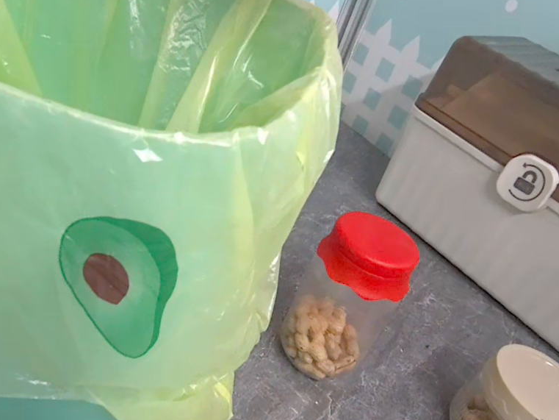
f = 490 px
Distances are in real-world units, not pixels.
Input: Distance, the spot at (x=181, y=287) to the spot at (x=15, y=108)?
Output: 2.7 inches
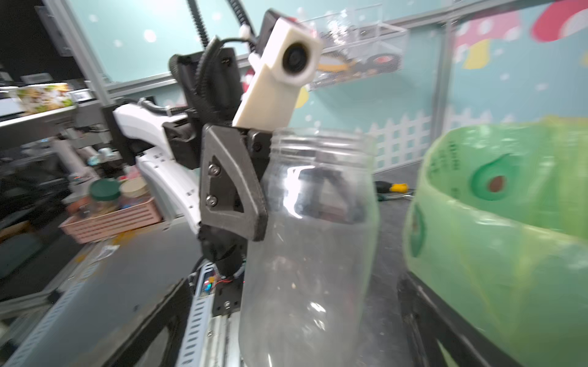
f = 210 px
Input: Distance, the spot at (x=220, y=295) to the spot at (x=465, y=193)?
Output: 18.7 inches
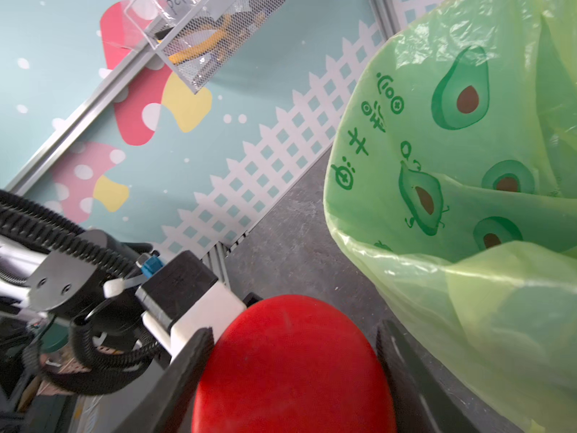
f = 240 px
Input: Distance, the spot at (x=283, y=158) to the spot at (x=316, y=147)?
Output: 4.3 inches
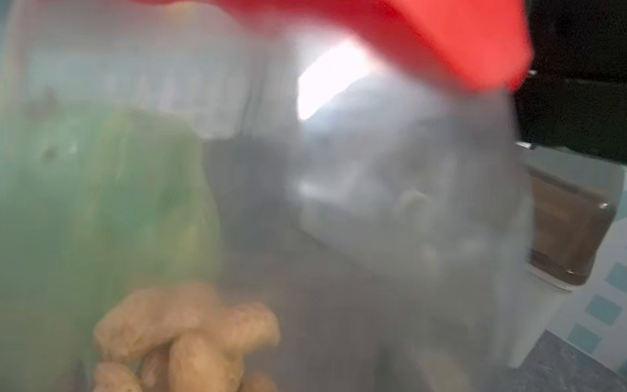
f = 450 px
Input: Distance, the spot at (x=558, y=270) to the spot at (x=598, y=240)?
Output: 1.8 inches
